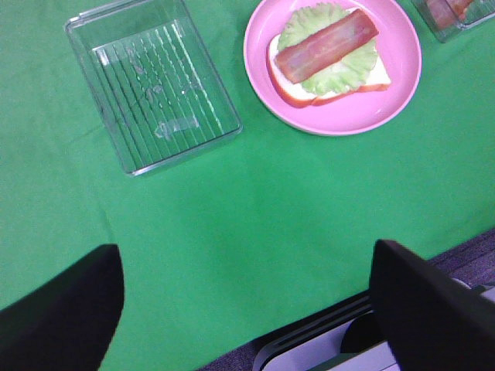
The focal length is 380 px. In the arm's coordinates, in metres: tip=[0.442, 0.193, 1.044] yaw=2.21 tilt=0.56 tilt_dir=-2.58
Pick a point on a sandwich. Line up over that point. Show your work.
Sandwich: pixel (323, 59)
Spot straight below the gripper: (224, 251)
Gap right in the picture ≈ 0.110 m
Gap up in the picture ≈ 0.221 m
Picture right, in the arm's axes = (cos(yaw), sin(yaw)) = (cos(2.21), sin(2.21)) = (-0.597, 0.803)
Picture up, in the arm's axes = (-sin(yaw), cos(yaw)) = (-0.803, -0.597)
Move = gap right × picture right + gap up × picture up = 0.110 × (-0.597, 0.803) + 0.221 × (-0.803, -0.597) = (-0.243, -0.044) m
Target = tip + move = (0.442, 0.193) + (-0.243, -0.044) = (0.199, 0.149) m
Distance to move = √((-0.243)² + (-0.044)²) = 0.247 m
Lined up to begin with (within 0.02 m)? 0.247 ≥ 0.02, so no
